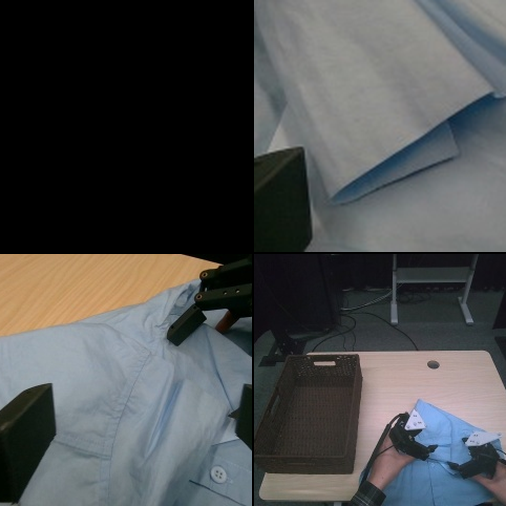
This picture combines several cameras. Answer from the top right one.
What's the camera depth reading for the spot at pixel [497, 177]? Round it.
0.08m
please estimate depth for the spot at pixel [268, 170]
Round it.
0.07m
Camera-to-spot at pixel [482, 209] range? Round it.
0.08m
